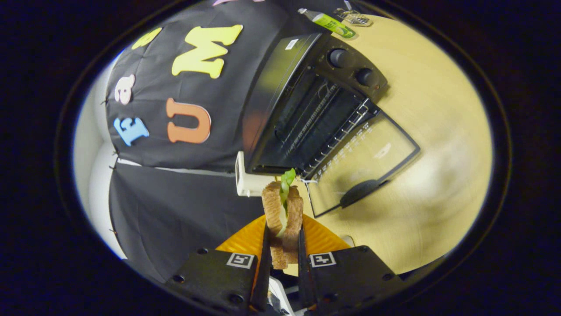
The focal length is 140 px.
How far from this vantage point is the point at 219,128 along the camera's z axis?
0.700 meters

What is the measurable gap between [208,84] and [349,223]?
794 mm

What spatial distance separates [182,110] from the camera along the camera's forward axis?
55.3cm

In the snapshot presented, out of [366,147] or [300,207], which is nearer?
[300,207]

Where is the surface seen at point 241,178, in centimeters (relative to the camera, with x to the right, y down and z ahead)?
(-16.1, 7.9, 51.0)

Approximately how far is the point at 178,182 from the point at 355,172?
3.470 feet

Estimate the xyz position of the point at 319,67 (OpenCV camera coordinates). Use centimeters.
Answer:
(5.0, -15.0, 15.2)

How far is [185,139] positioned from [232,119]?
0.345 meters

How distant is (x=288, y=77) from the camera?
16.5 cm

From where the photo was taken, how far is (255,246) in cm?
7.9

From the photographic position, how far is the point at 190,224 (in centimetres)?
64.4

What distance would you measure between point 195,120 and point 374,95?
2.576ft

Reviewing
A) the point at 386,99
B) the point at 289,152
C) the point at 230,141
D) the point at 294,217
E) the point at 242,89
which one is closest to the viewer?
the point at 294,217

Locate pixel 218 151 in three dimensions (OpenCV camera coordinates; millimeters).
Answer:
(-417, -60, 816)

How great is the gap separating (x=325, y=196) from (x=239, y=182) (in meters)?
0.323

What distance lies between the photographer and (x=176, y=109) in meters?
0.535

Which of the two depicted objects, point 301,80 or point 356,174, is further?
point 356,174

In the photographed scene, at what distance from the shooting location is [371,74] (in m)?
0.155

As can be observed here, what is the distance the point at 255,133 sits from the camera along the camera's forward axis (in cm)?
26.0

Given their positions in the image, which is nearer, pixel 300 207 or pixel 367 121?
pixel 300 207

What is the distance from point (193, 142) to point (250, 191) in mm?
529

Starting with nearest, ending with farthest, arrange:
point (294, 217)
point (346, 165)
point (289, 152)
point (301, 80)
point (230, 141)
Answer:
point (294, 217) < point (301, 80) < point (346, 165) < point (289, 152) < point (230, 141)

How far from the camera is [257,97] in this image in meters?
0.283
